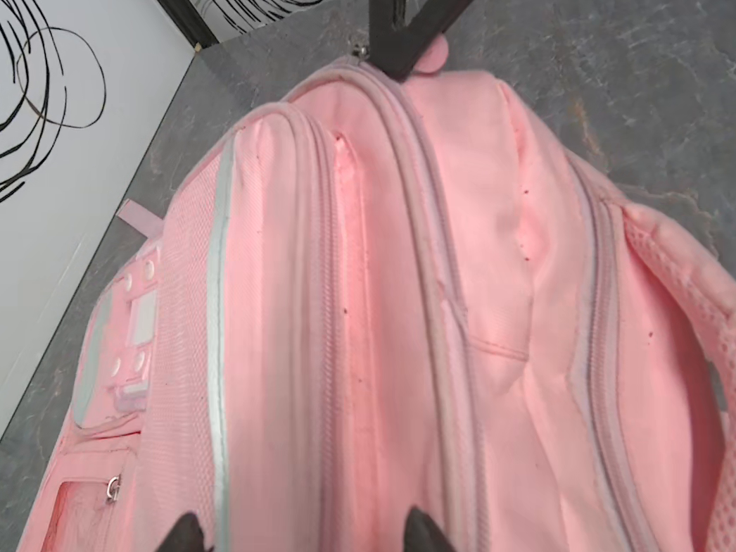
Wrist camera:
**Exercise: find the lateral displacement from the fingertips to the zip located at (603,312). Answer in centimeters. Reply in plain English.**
Estimate: 10.6 cm to the right.

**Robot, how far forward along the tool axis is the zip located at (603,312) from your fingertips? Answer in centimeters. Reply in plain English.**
Roughly 7.7 cm.

